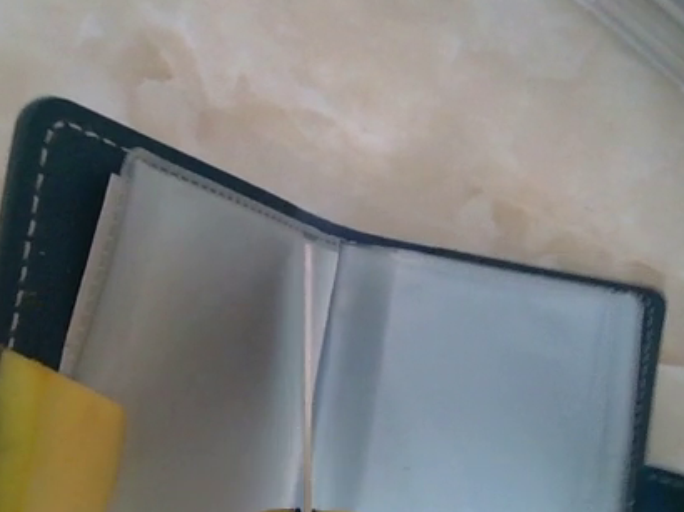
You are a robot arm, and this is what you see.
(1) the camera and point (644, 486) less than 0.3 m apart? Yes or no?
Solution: Yes
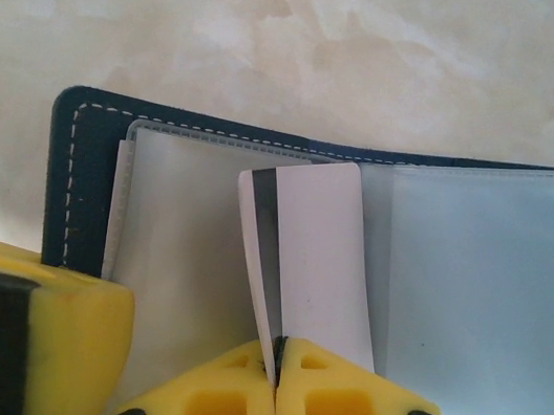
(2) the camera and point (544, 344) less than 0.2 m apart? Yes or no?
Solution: Yes
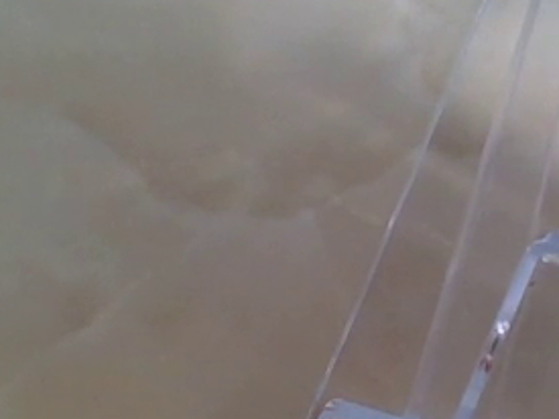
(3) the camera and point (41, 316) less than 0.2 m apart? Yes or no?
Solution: Yes
